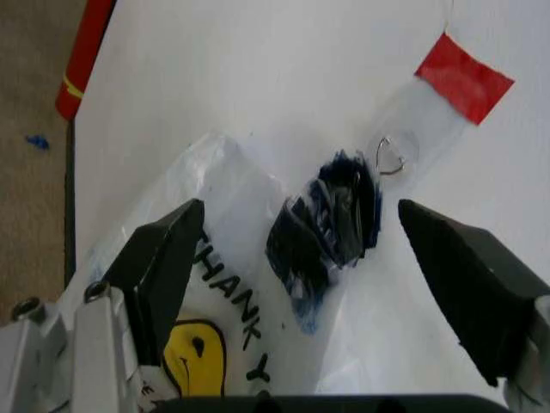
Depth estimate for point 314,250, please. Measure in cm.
about 18.6 cm

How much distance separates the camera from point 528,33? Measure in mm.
about 161 mm

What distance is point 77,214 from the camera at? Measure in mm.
about 685 mm

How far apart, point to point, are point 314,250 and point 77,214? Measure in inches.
about 27.9 in

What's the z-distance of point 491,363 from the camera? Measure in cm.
about 7.9 cm

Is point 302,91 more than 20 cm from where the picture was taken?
yes

